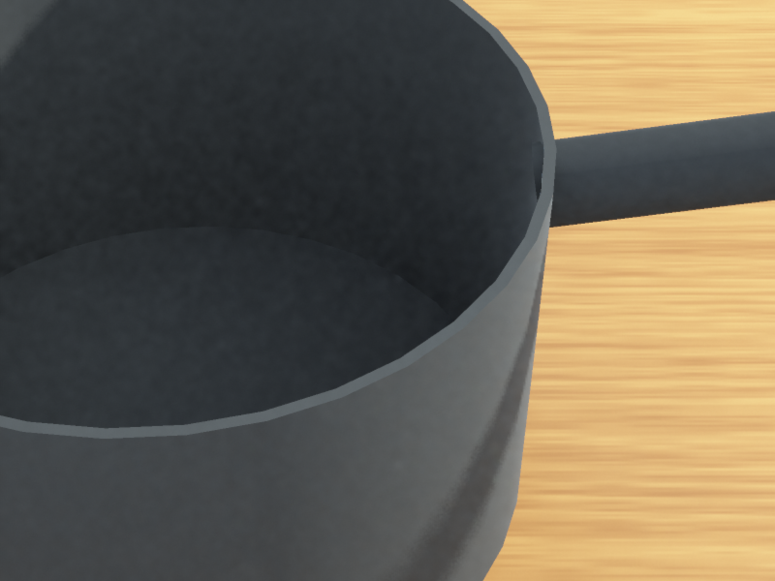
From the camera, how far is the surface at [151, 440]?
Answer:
16.2 in
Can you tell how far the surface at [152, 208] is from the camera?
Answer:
24.5 in
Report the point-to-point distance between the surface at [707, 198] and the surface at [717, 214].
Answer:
6.5 in
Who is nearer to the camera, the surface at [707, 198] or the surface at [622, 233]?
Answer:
the surface at [707, 198]
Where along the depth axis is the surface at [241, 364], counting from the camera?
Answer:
22.9 in
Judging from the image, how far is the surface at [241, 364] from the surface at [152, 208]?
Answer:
2.7 in
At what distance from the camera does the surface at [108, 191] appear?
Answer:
24.1 in
